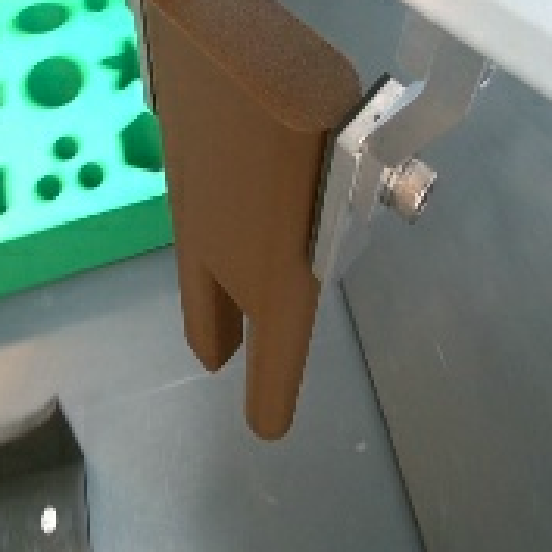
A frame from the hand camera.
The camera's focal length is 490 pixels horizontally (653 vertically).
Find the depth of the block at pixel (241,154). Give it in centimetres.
Close to 12 centimetres.

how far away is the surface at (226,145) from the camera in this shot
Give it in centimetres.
About 13 centimetres from the camera.

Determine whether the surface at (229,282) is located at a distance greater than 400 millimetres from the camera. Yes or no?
No.

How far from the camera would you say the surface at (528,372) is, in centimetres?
Its depth is about 30 centimetres.

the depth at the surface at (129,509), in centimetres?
Roughly 31 centimetres from the viewpoint.

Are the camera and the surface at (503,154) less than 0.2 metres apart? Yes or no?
No.

